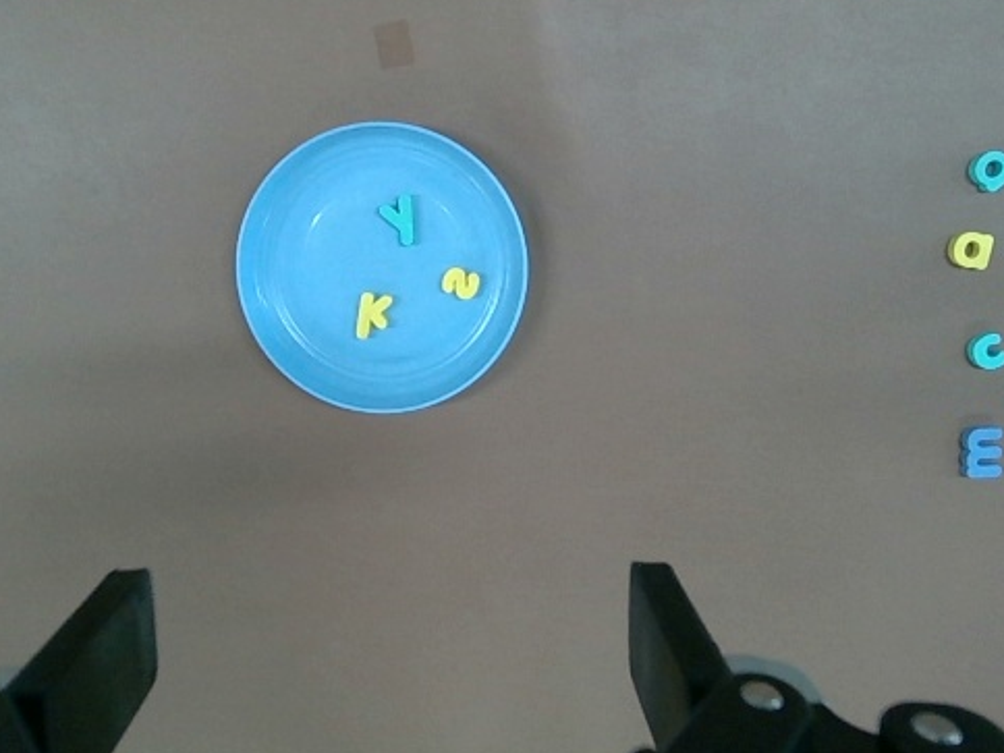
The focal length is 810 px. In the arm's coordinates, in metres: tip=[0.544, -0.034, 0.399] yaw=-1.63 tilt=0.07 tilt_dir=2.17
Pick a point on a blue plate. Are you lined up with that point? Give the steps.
Blue plate: at (372, 210)
Where the gripper would land: (461, 292)
Error right in the image ≈ -0.061 m
Error up in the image ≈ 0.058 m
Image right, in the arm's axes = (cos(yaw), sin(yaw)) = (cos(-1.63), sin(-1.63)) = (-0.059, -0.998)
Image up, in the arm's axes = (-sin(yaw), cos(yaw)) = (0.998, -0.059)
Move = error right * image right + error up * image up = -0.061 * (-0.059, -0.998) + 0.058 * (0.998, -0.059) = (0.061, 0.057) m
Target = tip + move = (0.544, -0.034) + (0.061, 0.057) = (0.605, 0.023) m
Length of the move = sqrt(0.061^2 + 0.057^2) = 0.083 m
Lined up (within 0.02 m)? 0.083 >= 0.02, so no
